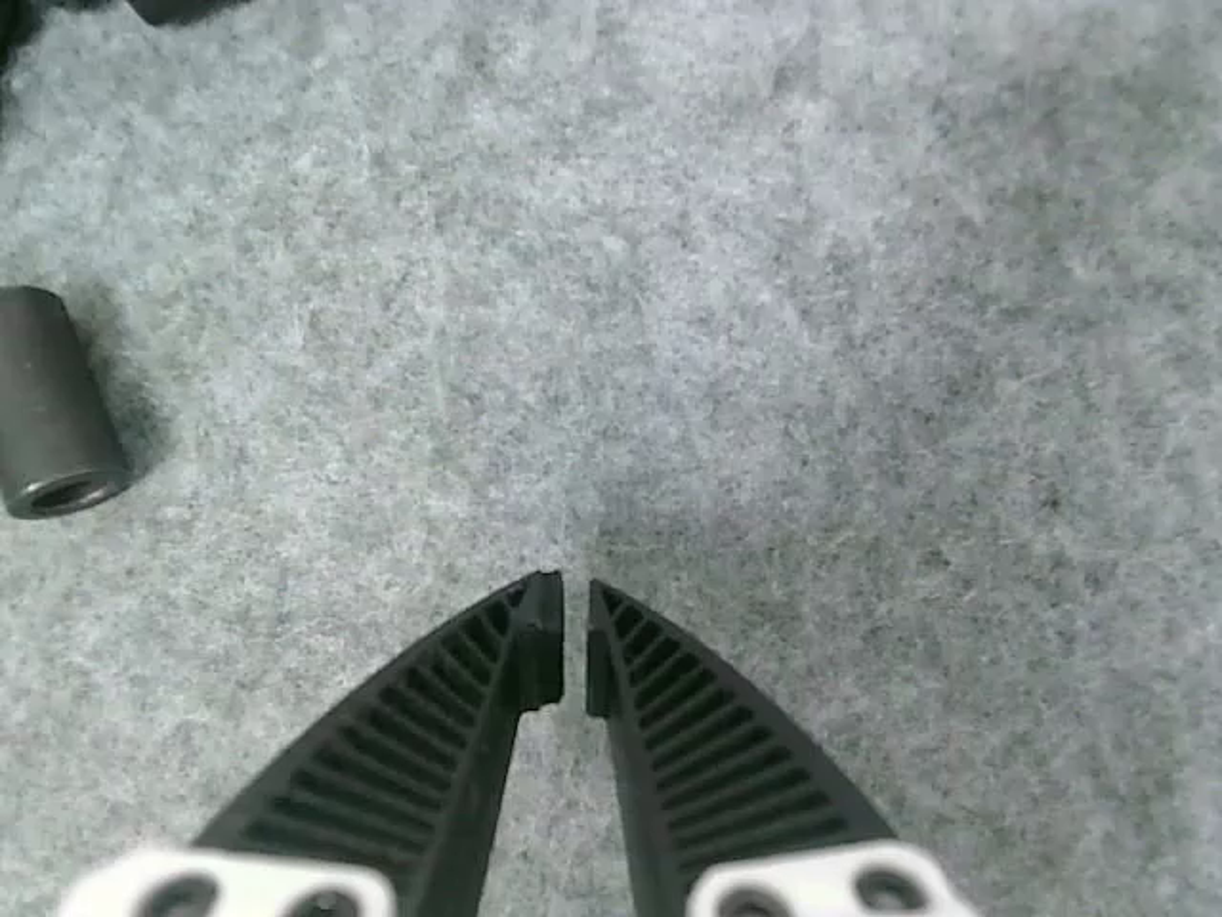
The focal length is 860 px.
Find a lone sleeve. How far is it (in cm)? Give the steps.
Location: (58, 430)
Edges: (65, 306), (65, 512)
Size in the image = 512 − 306 = 206 px
True size ≈ 3.5 cm
Distance = focal length × true size / size in the image = 860 × 3.5 / 206 = 14.6 cm
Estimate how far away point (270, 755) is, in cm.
13.8
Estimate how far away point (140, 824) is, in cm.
13.8
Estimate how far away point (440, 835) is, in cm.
7.8
